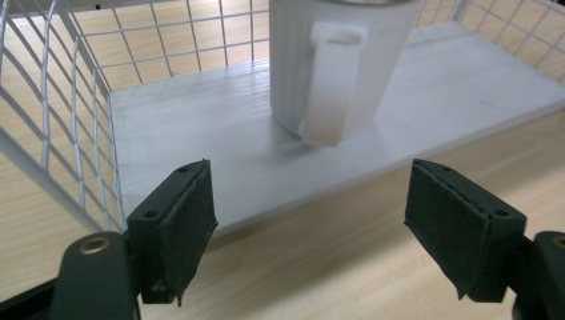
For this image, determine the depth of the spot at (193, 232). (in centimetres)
8.3 centimetres
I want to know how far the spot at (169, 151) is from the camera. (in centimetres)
19.9 centimetres
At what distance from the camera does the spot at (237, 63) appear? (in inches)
11.1 inches
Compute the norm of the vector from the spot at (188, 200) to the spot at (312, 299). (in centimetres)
11.1 centimetres
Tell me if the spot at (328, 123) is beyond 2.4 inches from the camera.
yes
